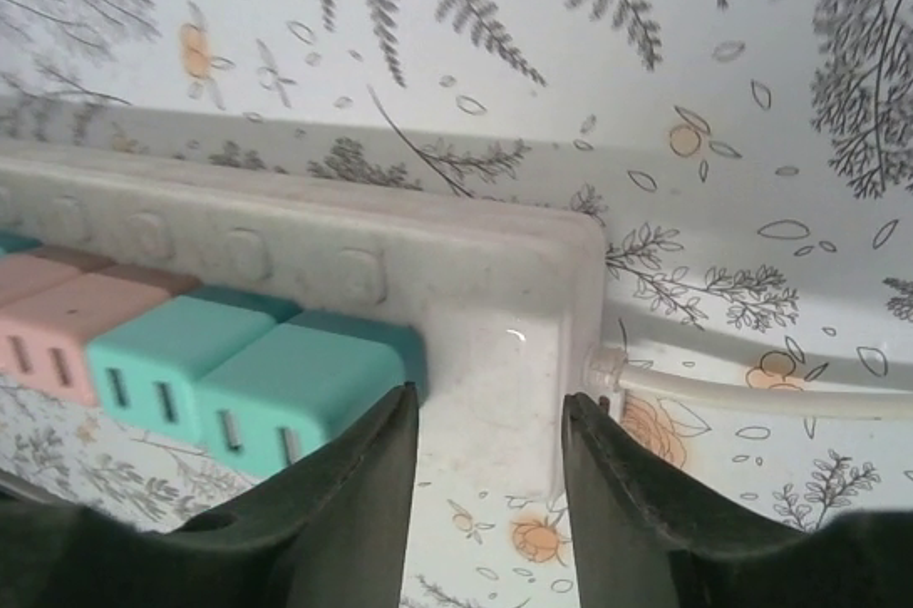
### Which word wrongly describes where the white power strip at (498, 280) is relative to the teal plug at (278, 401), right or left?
left

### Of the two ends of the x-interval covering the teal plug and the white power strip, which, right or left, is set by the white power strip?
right

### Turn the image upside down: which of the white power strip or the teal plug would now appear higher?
the teal plug

